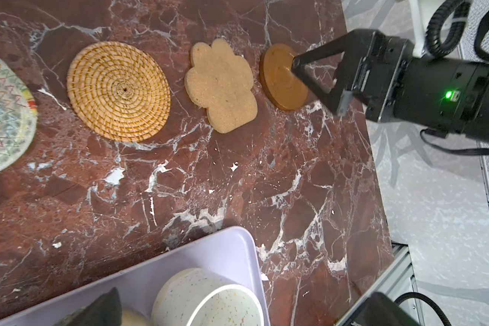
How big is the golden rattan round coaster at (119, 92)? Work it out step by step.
True size ≈ 10.5 cm
Opposite edges: (98, 133), (139, 50)
Size in the image = sqrt((139 - 98)^2 + (133 - 50)^2) = 93 px
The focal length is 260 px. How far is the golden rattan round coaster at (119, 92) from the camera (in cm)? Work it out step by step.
Distance = focal length * true size / size in the image = 260 * 10.5 / 93 = 29.4 cm
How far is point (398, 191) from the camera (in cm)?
66.0
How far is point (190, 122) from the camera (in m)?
0.338
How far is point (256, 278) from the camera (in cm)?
36.3
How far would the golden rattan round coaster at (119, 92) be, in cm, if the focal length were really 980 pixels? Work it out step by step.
Distance = focal length * true size / size in the image = 980 * 10.5 / 93 = 110.6 cm
